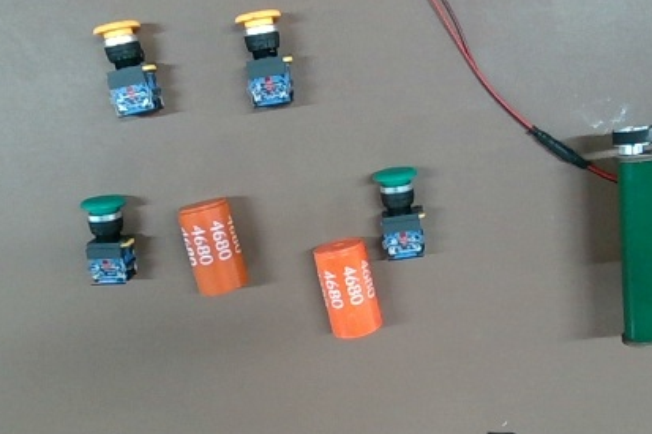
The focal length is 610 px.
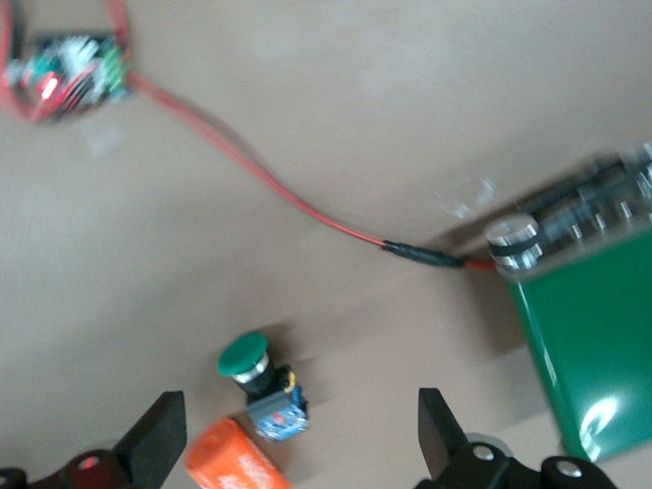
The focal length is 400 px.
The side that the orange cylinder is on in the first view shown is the left.
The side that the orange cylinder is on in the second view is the left.
